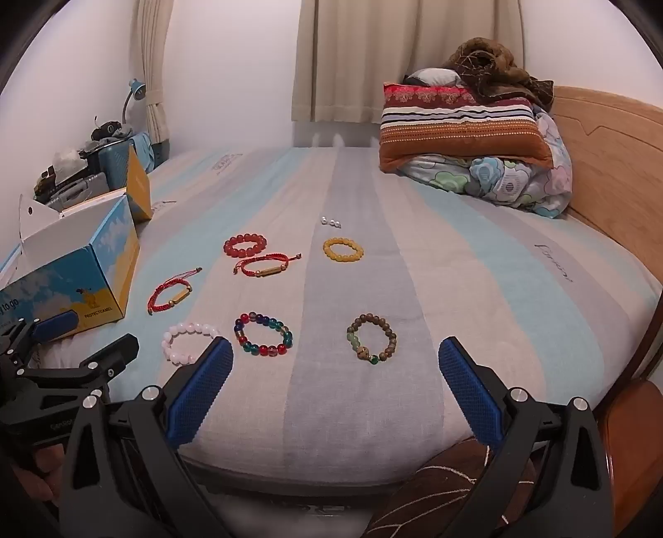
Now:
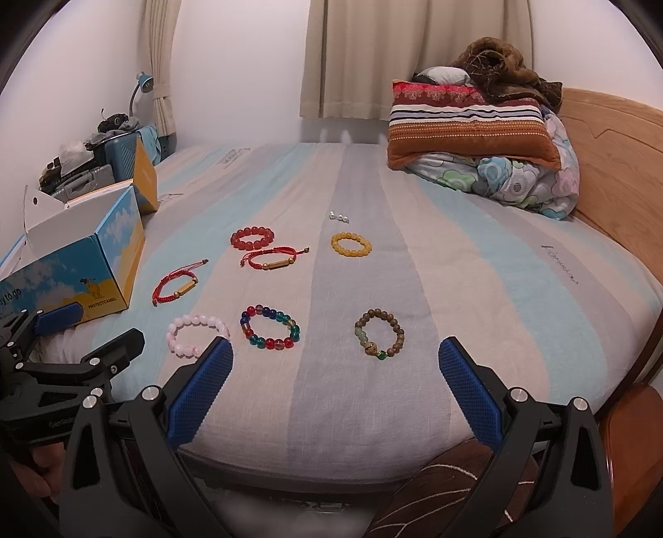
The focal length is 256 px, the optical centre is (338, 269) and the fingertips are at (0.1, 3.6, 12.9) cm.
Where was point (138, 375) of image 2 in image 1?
[135, 381]
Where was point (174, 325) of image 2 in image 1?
[169, 333]
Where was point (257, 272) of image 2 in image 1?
[250, 279]
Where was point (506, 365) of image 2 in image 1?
[501, 366]
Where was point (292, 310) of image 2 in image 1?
[285, 316]
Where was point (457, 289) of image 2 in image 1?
[451, 291]
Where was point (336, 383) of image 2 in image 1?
[331, 388]
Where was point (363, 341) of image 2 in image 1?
[355, 346]
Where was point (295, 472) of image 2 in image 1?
[292, 476]
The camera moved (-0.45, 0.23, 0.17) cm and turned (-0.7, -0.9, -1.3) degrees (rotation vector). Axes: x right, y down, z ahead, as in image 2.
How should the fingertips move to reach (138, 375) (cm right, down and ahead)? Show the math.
In image 1: (135, 381)
Lens distortion: too large to triangulate
Depth: about 19.3 cm
Right of the camera: about -21.3 cm
Down from the camera: about 11.4 cm
Offset = (right, down, depth) - fingertips = (-21.3, 11.4, 19.3) - (0.1, 3.6, 12.9) = (-21.4, 7.8, 6.4) cm
If I closed now, would that point be between the fingertips? no
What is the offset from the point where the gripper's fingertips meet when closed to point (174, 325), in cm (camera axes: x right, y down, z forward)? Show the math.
In image 1: (169, 333)
Lens distortion: too large to triangulate
Depth: about 24.5 cm
Right of the camera: about -18.8 cm
Down from the camera: about 6.4 cm
Offset = (right, down, depth) - fingertips = (-18.8, 6.4, 24.5) - (0.1, 3.6, 12.9) = (-18.9, 2.8, 11.6) cm
If I closed now, would that point be between the fingertips? no
